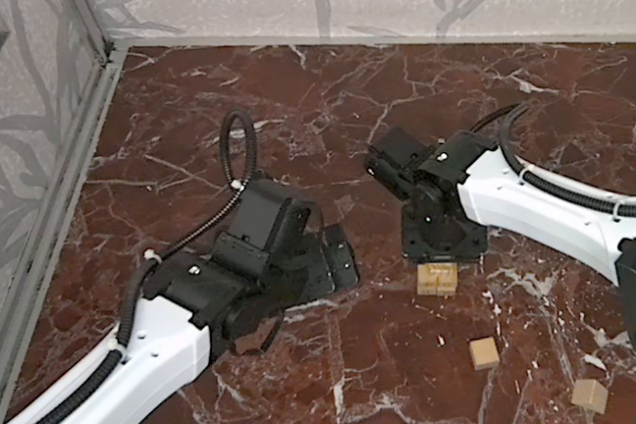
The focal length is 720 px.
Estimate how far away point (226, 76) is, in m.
1.198
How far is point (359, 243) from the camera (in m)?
1.000
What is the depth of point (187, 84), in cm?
118.9
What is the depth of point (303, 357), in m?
0.895
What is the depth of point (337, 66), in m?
1.220
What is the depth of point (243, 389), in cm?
86.9
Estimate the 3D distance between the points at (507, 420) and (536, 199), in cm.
36.2
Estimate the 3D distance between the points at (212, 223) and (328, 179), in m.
0.428
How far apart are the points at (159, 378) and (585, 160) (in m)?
0.731
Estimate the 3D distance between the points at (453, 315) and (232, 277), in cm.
41.4
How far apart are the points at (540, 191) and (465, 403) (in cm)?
36.6
